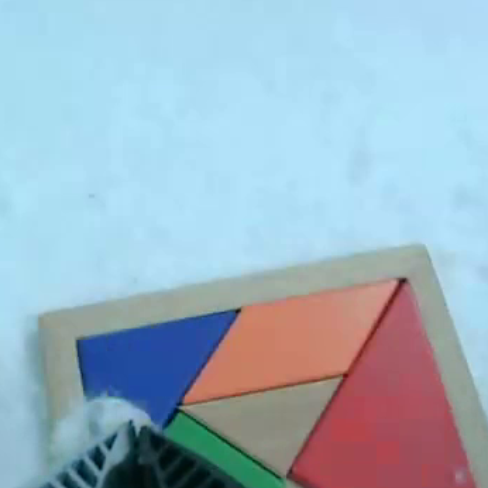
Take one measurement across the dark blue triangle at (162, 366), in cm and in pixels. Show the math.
Actual size ≈ 2.4 cm
Edges: (155, 325), (171, 417)
Size in pixels = √((171 - 155)² + (417 - 325)²) = 93 px
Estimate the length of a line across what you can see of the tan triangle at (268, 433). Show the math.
Actual size ≈ 2.0 cm
Edges: (261, 393), (275, 473)
Size in pixels = √((275 - 261)² + (473 - 393)²) = 81 px
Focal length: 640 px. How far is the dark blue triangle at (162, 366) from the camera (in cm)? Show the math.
Distance = focal length · actual size / size in pixels = 640 · 2.4 / 93 = 16.5 cm
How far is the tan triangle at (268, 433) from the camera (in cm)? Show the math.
Distance = focal length · actual size / size in pixels = 640 · 2.0 / 81 = 15.8 cm
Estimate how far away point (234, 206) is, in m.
0.185
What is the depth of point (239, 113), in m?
0.191
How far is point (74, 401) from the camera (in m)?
0.166
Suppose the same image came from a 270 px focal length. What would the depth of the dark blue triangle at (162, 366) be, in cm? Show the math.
Distance = focal length · actual size / size in pixels = 270 · 2.4 / 93 = 7.0 cm
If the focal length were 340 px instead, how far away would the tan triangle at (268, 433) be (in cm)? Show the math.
Distance = focal length · actual size / size in pixels = 340 · 2.0 / 81 = 8.4 cm
